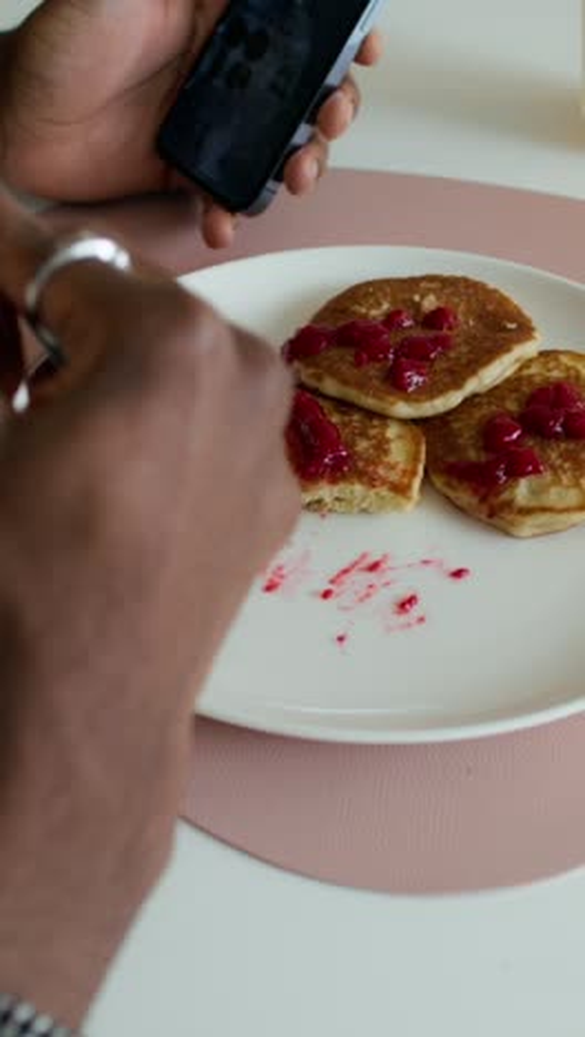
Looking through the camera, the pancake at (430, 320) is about 63.4 cm away.
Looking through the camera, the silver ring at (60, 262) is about 41.0 cm away.
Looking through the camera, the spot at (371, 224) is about 70.5 cm away.
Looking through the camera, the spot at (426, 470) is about 59.9 cm away.
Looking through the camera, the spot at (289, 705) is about 51.7 cm away.
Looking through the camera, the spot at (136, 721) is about 39.9 cm away.
